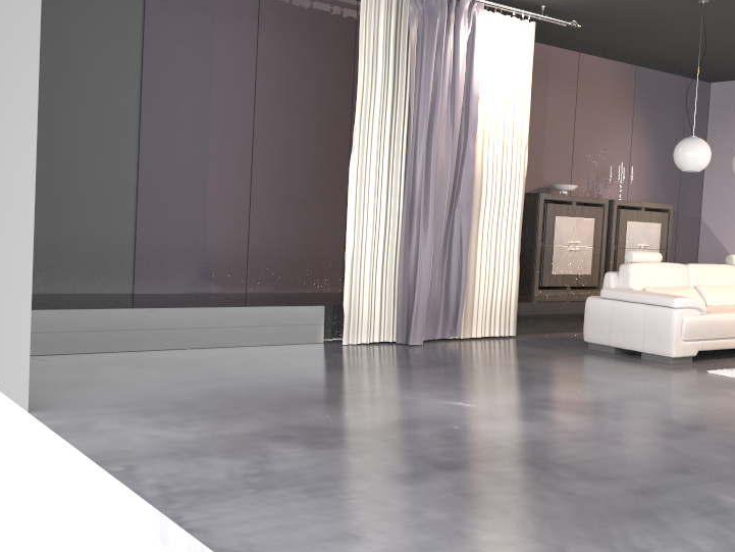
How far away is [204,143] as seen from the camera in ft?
24.9

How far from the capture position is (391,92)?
7205 mm

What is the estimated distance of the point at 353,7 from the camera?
8298 millimetres

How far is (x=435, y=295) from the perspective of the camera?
296 inches

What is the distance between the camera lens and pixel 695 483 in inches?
144

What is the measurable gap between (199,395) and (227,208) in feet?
10.1

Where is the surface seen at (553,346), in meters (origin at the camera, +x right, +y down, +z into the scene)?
(1.60, 0.61, 7.72)

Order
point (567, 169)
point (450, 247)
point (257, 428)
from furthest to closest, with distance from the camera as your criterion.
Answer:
point (567, 169) > point (450, 247) > point (257, 428)

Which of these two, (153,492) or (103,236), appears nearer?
(153,492)

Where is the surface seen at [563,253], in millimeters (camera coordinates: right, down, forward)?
(2091, -240, 9552)

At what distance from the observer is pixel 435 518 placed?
10.1 feet

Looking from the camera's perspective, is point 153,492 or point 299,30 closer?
point 153,492

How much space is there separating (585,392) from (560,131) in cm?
501

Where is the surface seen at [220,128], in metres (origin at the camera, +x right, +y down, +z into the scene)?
(-1.23, -1.24, 7.66)

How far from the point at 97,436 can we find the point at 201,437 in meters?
0.44

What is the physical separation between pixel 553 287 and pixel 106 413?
637 cm

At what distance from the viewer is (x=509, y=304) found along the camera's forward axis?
8.12m

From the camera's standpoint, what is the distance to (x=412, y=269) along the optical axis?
7.30 m

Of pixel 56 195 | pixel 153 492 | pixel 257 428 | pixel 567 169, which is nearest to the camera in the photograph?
pixel 153 492

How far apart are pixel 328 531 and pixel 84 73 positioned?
5.16 m

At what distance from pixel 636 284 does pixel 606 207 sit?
8.08 ft

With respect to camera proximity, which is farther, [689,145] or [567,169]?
[567,169]

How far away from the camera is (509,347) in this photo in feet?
24.6
